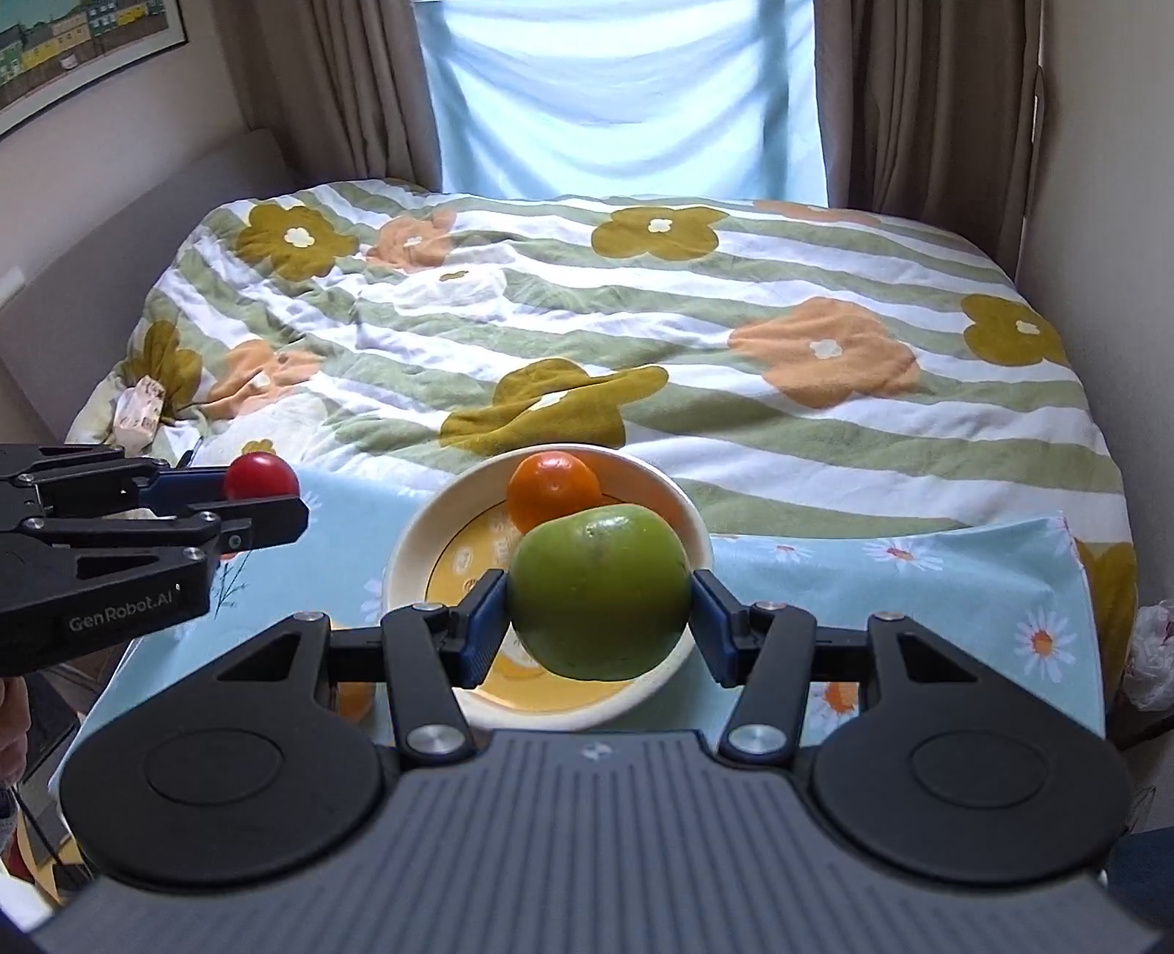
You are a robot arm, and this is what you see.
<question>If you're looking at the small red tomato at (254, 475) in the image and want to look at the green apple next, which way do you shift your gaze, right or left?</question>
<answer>right</answer>
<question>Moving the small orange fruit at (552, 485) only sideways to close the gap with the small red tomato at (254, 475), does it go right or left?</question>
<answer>left</answer>
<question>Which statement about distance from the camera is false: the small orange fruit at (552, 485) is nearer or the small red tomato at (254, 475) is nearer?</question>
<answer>the small orange fruit is nearer</answer>
